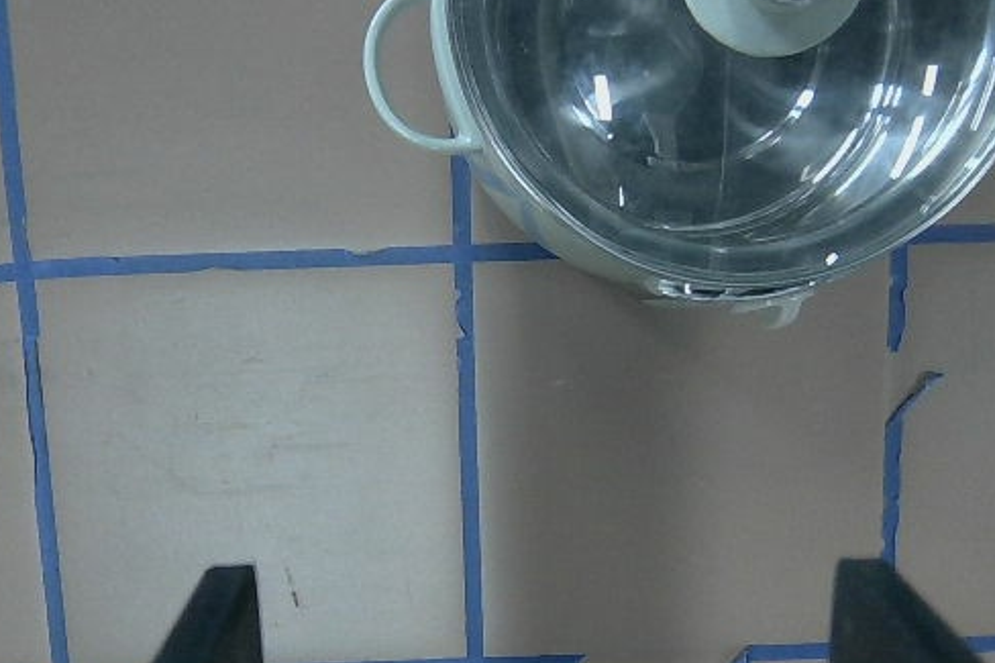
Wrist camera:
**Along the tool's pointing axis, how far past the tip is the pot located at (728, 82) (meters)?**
0.300 m

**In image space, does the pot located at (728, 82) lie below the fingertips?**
no

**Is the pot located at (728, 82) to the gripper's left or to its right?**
right

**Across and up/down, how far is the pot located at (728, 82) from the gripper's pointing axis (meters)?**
right by 0.096 m, up by 0.103 m

